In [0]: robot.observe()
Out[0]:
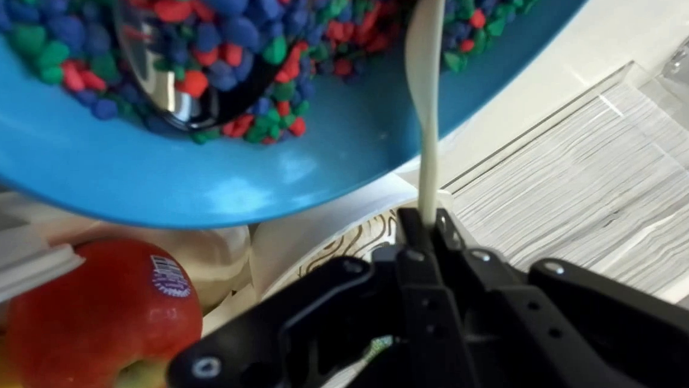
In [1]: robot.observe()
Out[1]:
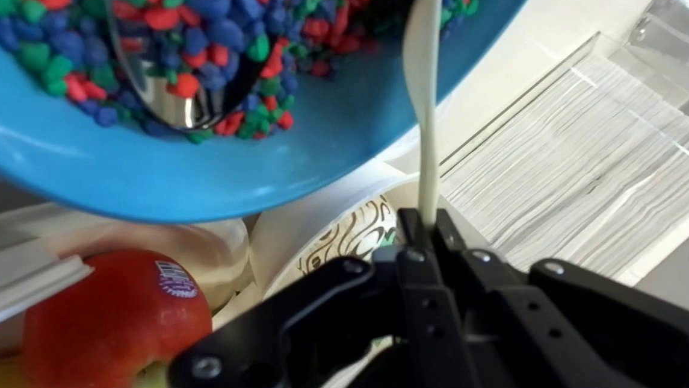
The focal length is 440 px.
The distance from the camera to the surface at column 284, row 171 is 15cm.
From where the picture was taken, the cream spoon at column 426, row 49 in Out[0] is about 14cm away.
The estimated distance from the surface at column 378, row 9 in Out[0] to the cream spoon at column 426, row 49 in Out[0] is 2cm.
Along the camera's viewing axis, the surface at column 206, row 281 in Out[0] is 27cm out.
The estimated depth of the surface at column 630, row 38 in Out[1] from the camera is 55cm.
